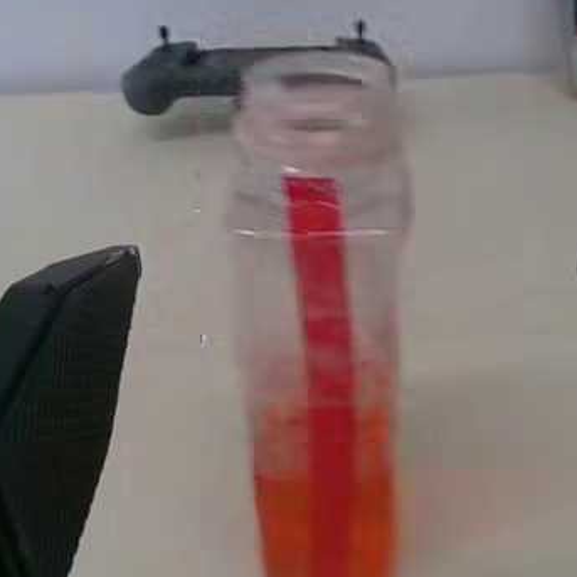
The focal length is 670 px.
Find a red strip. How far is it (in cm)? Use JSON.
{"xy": [317, 232], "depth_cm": 14.3}
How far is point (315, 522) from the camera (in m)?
0.178
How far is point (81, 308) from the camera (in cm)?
8.1
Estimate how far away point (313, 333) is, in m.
0.152
